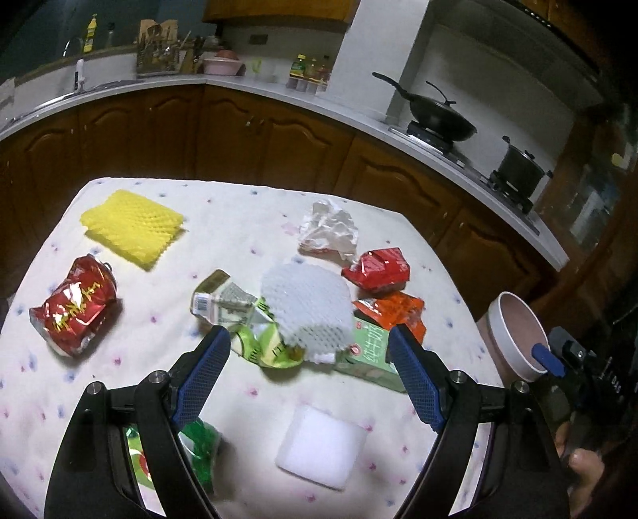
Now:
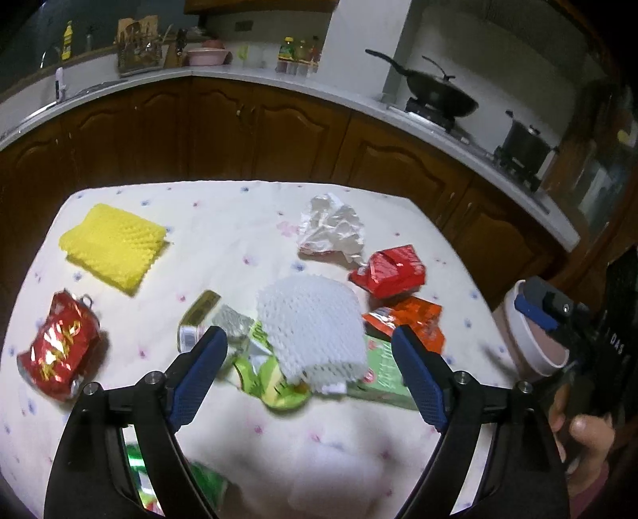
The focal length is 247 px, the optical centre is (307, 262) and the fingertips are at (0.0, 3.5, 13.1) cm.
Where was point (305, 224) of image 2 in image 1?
[306, 225]
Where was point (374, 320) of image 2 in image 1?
[362, 306]
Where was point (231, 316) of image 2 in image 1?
[237, 292]
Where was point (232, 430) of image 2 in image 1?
[229, 393]
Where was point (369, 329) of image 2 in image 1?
[357, 313]
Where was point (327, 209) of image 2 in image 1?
[326, 213]
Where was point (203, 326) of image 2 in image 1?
[214, 295]
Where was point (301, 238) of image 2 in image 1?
[302, 235]
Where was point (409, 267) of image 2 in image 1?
[395, 265]
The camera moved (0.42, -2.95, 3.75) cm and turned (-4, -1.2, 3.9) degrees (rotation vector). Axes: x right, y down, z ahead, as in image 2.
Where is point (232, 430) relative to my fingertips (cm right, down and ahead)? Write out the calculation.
Match in image 1: (229, 393)
Lens distortion: too large to triangulate
Depth by eye ≈ 15.2 cm
Right of the camera ≈ -5.8 cm
Down from the camera ≈ 13.0 cm
Offset = (right, down, depth) - fingertips = (-5.8, 13.0, 15.2) - (0.0, 3.5, 13.1) = (-5.8, 9.5, 2.1) cm
Between the fingers? no
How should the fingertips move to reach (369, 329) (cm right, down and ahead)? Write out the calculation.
Match in image 1: (357, 313)
Lens distortion: small
Without the rotation = (357, 313) rotated by (4, 1.2, -3.9) degrees = (365, 292)
Parallax in y = 292 - 329 = -37 px
Pixels from centre = 292 - 262 = 30 px
Depth = (focal length × move down - pixels from centre × move ahead) / parallax = (247 × (-2.95) - 30 × 3.75) / (-37) = (-728.65 - 112.5) / (-37) = -841.15 / (-37) = 22.7 cm
Right of the camera ≈ 6.0 cm
Down from the camera ≈ 6.5 cm
Offset = (right, down, depth) - fingertips = (6.0, 6.5, 22.7) - (0.0, 3.5, 13.1) = (6.0, 3.0, 9.6) cm
Between the fingers? no
